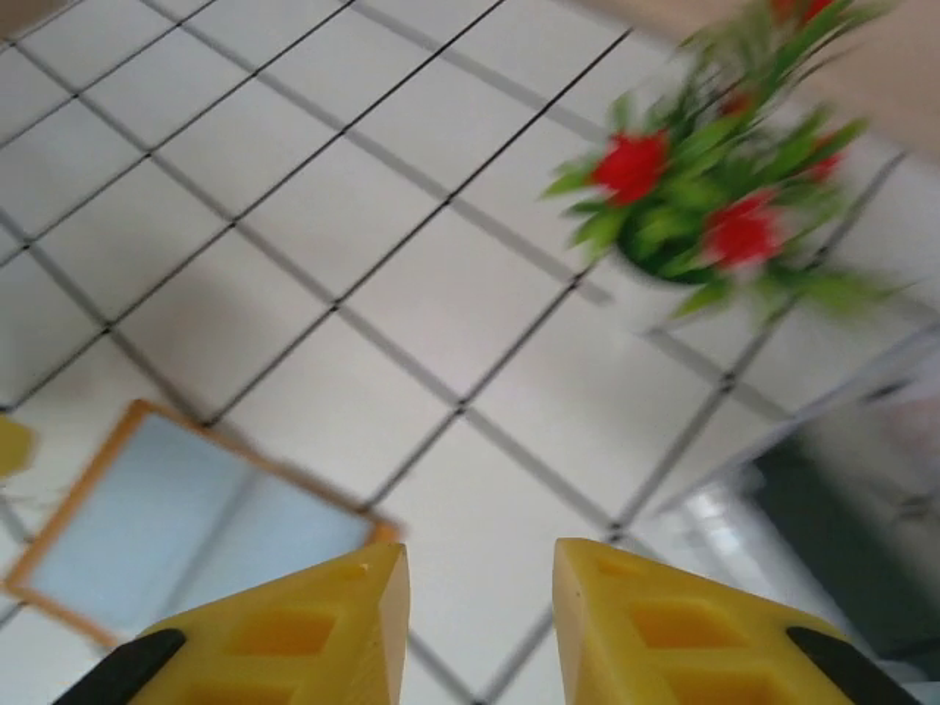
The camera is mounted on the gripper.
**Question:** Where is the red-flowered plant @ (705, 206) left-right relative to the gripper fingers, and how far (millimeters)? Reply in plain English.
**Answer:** The lateral move that lines the hand up with the red-flowered plant @ (705, 206) is 84 millimeters right.

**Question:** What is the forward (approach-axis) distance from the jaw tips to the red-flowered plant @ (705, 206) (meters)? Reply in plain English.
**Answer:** Looking down the gripper's axis, the fingertips are behind the red-flowered plant @ (705, 206) by 0.148 meters.

